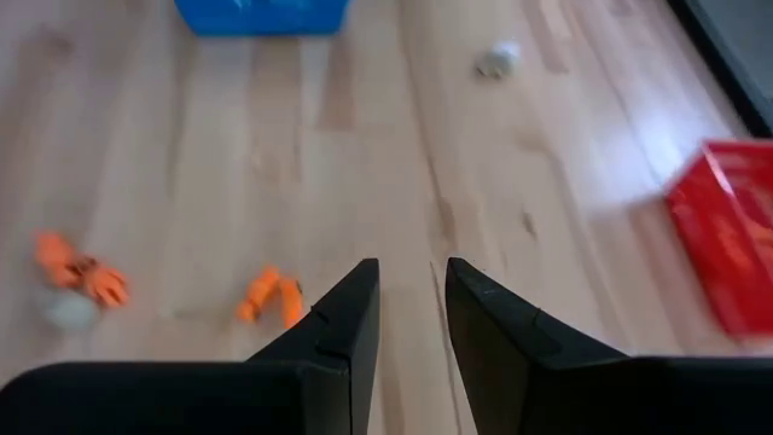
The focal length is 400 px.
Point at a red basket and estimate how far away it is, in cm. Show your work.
Location: (720, 193)
Endpoints: (719, 141), (719, 322)
Span in pixels = 322 - 141 = 181 px
Actual span ~ 13.7 cm
Depth = focal length * actual span / span in pixels = 400 * 13.7 / 181 = 30.3 cm
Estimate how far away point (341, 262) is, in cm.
26.6
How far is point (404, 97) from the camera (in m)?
0.342
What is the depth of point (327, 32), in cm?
35.9
